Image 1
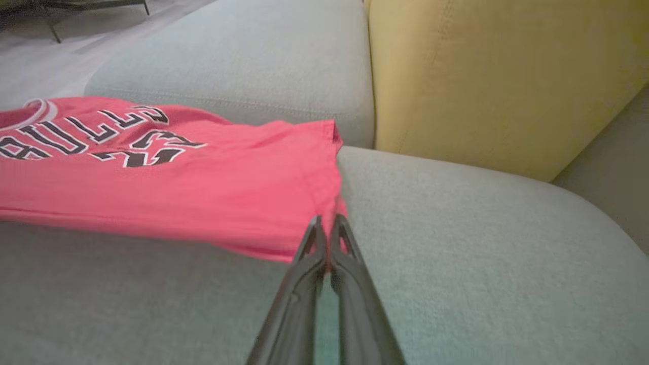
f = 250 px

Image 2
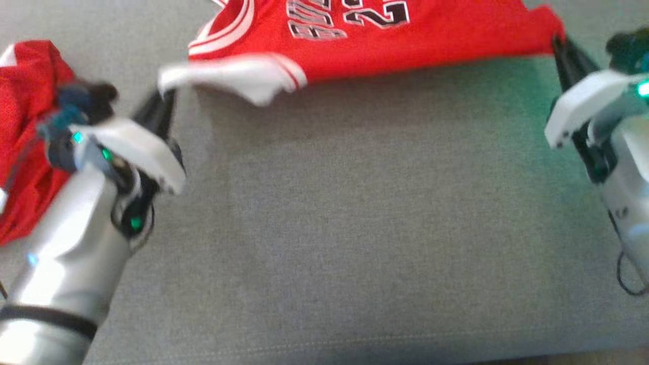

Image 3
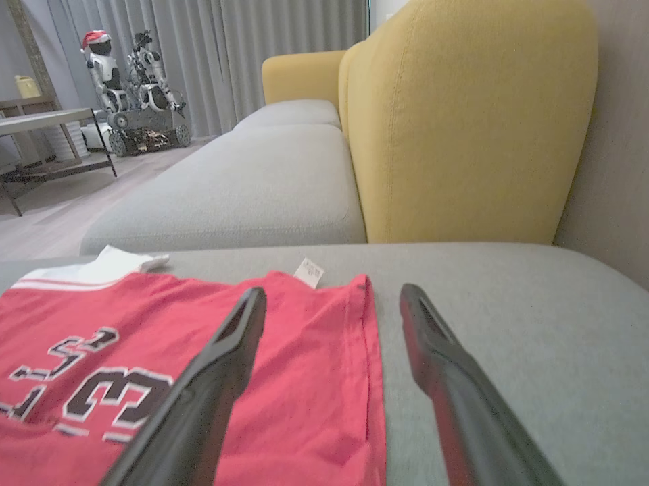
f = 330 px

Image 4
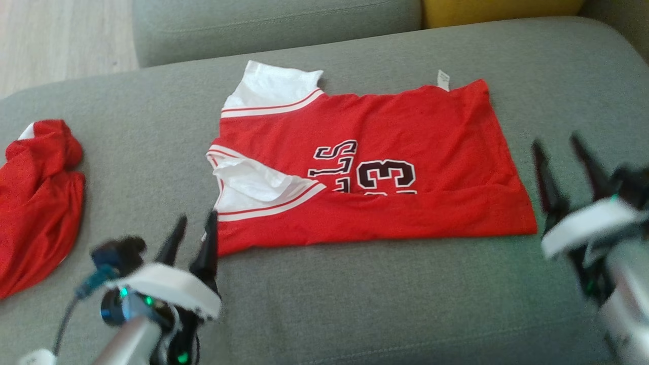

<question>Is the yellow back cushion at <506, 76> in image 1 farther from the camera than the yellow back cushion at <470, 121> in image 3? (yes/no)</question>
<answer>no</answer>
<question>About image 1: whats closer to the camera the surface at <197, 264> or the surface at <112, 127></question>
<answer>surface at <197, 264></answer>
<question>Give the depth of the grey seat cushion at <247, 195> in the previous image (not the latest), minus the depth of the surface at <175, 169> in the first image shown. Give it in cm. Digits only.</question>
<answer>48.9</answer>
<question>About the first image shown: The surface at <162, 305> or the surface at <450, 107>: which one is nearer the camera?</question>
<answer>surface at <162, 305></answer>
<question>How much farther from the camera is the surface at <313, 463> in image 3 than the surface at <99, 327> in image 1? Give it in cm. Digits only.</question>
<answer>3.7</answer>
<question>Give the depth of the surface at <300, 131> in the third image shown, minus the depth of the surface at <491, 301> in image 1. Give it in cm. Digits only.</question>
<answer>113.1</answer>
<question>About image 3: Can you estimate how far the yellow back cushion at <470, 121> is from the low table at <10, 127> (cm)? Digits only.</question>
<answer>220.5</answer>
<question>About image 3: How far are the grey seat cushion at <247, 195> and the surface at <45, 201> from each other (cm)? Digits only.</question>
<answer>201.1</answer>
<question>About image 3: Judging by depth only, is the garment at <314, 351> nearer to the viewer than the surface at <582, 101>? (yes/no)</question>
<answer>yes</answer>
